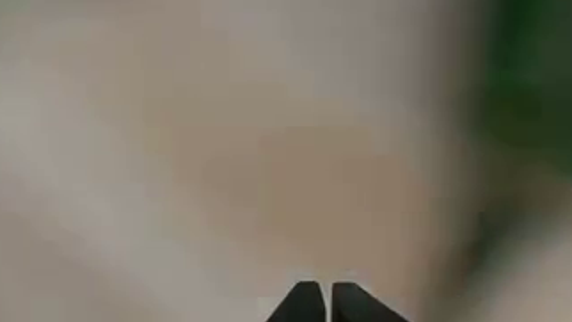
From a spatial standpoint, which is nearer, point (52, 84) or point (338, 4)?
point (338, 4)

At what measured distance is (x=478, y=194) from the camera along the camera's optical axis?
6.35 inches

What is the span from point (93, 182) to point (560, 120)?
5.57 inches

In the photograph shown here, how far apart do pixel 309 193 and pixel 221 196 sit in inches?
1.11

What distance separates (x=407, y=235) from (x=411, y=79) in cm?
4.4

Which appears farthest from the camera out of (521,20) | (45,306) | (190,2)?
(45,306)

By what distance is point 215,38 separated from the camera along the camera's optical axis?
174 millimetres

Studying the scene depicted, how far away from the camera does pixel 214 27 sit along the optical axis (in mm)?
174

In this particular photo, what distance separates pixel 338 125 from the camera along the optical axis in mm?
169

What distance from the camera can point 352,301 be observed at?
9.4 cm

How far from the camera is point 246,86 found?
0.17m

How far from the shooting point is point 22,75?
0.19 m

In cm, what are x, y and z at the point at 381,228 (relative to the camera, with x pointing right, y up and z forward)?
(2.8, -2.0, 16.9)

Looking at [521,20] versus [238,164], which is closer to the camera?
[521,20]

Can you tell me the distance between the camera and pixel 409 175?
165mm

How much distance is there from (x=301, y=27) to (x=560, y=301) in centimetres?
10.6

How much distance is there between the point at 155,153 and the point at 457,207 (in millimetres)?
93

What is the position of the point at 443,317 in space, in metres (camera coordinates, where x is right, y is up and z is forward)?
(0.047, -0.046, 0.167)

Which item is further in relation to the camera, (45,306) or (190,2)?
(45,306)

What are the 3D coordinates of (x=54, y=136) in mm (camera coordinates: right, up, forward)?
(-76, 8, 191)

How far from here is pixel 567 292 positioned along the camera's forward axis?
6.24 inches

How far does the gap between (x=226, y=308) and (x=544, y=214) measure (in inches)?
3.91

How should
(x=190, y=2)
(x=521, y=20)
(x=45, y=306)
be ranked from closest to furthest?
(x=521, y=20), (x=190, y=2), (x=45, y=306)
